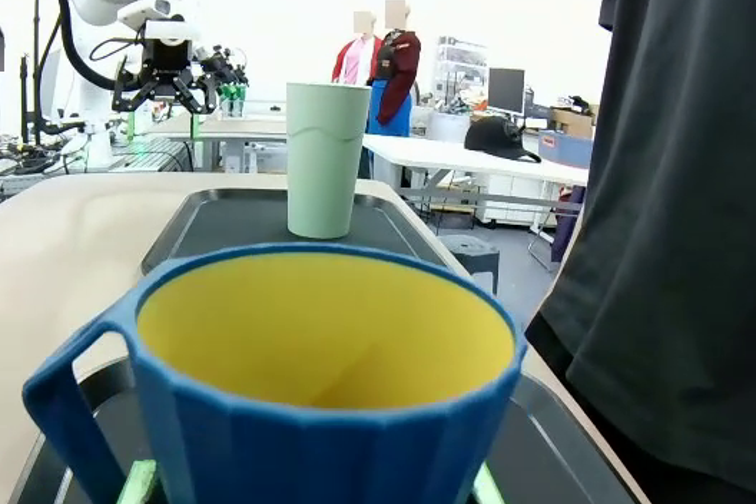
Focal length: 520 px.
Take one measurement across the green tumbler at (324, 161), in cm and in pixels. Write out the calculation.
Physical size ≈ 7.1 cm
Opposite edges: (288, 161), (358, 161)
Size in the image = 358 − 288 = 70 px
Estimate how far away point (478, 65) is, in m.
4.334
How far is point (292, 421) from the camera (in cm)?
7.2
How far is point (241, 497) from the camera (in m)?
0.083
